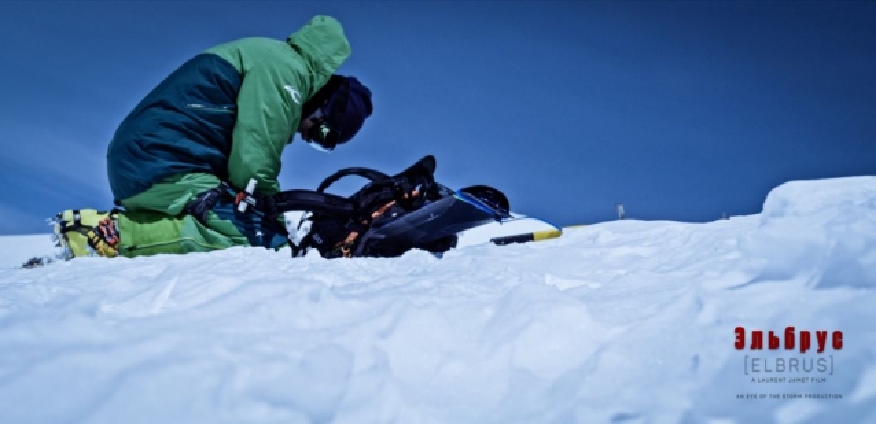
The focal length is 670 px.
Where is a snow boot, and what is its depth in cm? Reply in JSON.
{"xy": [87, 232], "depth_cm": 172.3}
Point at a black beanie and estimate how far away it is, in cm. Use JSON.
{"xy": [346, 106], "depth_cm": 211.7}
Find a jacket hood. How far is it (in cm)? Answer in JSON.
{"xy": [321, 47], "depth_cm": 195.5}
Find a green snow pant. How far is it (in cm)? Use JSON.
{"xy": [184, 229], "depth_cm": 170.5}
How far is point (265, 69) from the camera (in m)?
1.804
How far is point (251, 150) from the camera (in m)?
1.794
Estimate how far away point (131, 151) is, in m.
1.710
